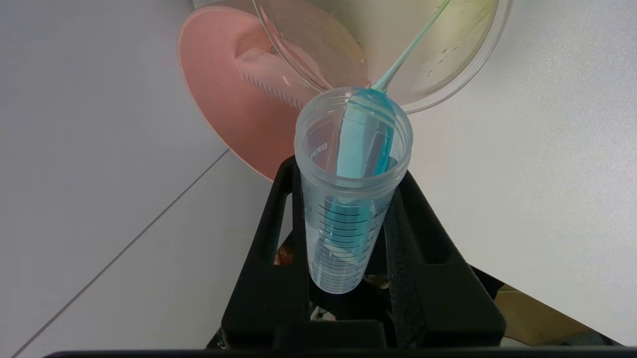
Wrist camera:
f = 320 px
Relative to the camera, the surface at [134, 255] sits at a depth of 0.365 m.
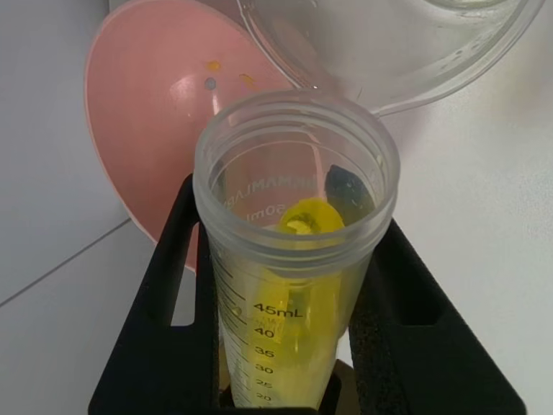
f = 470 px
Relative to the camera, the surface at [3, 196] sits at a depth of 0.302 m.
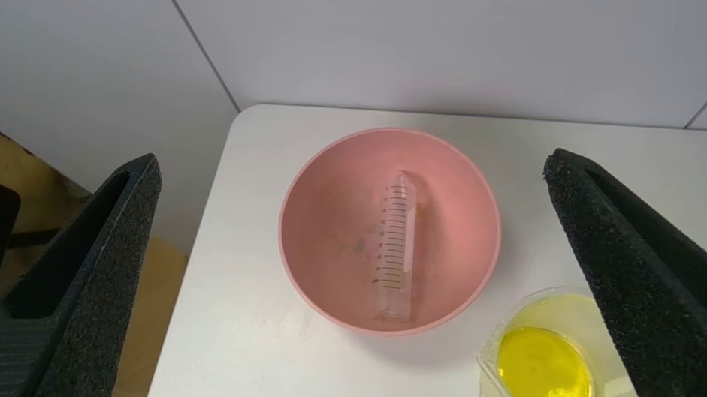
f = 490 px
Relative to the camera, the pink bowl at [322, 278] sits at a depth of 0.364 m.
